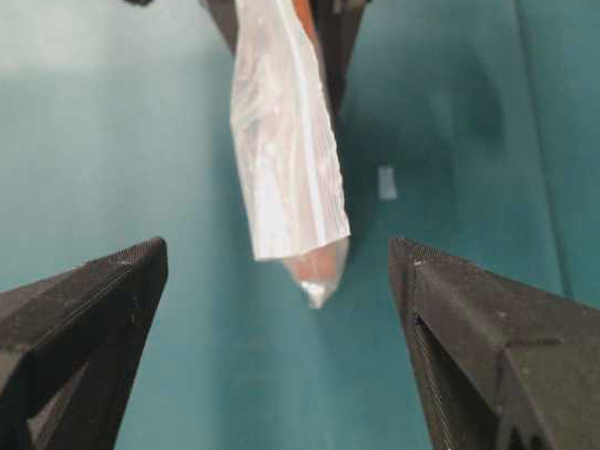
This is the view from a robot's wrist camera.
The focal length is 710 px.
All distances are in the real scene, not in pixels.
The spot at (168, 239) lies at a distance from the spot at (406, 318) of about 26.0 cm.
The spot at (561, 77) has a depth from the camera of 40.7 cm.
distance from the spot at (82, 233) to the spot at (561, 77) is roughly 28.2 cm
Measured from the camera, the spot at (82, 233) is 39.2 cm away.
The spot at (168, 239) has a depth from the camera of 38.9 cm.
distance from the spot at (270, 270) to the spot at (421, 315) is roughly 25.3 cm
